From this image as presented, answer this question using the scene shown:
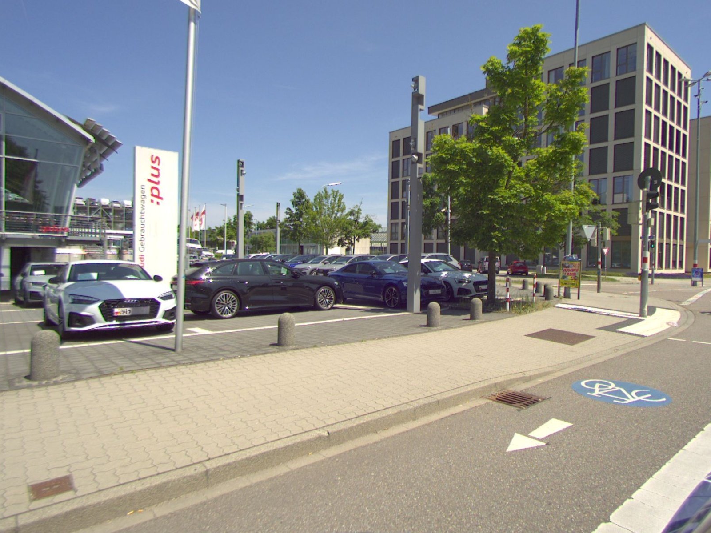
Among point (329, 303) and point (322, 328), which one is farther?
point (329, 303)

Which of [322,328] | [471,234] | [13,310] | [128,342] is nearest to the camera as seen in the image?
[128,342]

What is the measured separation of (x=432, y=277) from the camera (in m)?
12.8

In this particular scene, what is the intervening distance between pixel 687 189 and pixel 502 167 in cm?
6217

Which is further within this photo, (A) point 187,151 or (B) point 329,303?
(B) point 329,303

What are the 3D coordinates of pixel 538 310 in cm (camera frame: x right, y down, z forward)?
(463, 106, 1108)

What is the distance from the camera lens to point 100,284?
7781 millimetres

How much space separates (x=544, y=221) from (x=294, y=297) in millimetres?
7759

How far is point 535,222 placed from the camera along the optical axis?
13.1m

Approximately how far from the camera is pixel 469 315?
10225 millimetres

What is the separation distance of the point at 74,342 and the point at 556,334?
8336 mm

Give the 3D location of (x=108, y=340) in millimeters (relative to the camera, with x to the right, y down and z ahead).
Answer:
(-4048, 1165, 7317)

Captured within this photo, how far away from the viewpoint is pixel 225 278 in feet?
34.9

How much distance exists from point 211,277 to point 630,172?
51415 millimetres

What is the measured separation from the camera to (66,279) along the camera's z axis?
826cm

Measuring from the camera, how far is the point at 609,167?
49.6 m

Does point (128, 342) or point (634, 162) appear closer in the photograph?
point (128, 342)

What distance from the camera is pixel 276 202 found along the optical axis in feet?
129

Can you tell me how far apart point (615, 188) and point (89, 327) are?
5475 cm

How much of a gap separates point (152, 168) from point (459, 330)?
9.56 meters

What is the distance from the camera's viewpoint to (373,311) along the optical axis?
1147 centimetres

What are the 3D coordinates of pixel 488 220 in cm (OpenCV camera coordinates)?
(317, -104, 1046)

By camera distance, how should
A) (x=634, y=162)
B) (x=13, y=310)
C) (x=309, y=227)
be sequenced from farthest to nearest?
(x=634, y=162)
(x=309, y=227)
(x=13, y=310)
